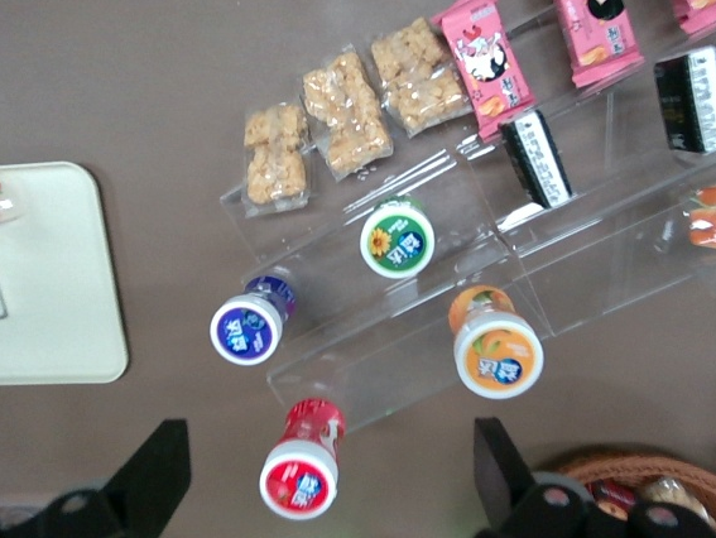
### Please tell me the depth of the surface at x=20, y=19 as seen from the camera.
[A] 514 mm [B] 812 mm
[A] 514 mm

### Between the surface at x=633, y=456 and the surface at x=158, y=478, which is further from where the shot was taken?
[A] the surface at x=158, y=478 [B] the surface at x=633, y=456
[B] the surface at x=633, y=456

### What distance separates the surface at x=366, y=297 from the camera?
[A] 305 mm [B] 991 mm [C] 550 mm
[C] 550 mm

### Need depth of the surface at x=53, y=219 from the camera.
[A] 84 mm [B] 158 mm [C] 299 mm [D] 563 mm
[D] 563 mm

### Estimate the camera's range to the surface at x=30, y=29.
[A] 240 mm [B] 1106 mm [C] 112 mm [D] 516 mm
[D] 516 mm

